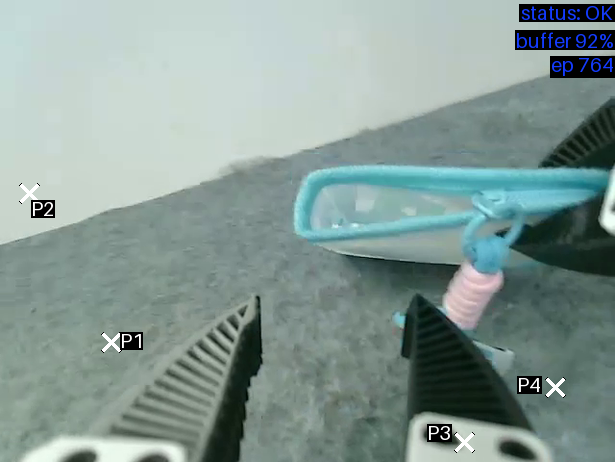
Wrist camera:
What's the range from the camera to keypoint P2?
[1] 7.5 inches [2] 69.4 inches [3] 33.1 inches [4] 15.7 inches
4
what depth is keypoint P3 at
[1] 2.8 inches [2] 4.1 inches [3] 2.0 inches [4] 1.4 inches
1
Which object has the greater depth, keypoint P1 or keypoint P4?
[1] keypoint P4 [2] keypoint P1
2
